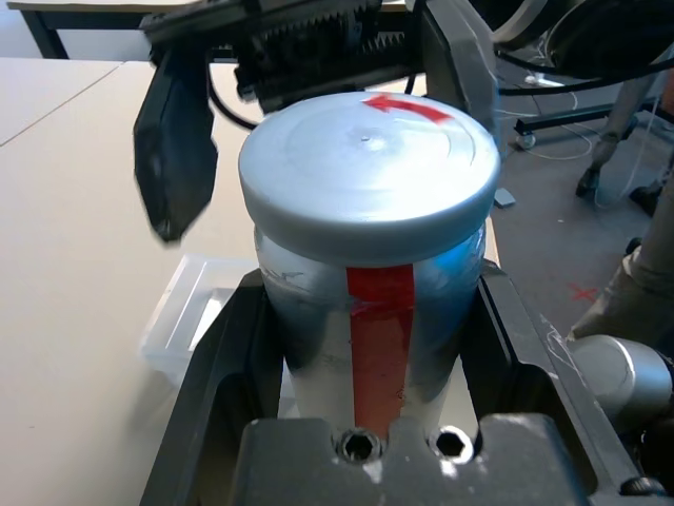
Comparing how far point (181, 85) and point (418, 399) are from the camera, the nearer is point (418, 399).
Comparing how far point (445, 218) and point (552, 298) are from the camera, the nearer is point (445, 218).
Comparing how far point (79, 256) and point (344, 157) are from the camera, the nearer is point (344, 157).
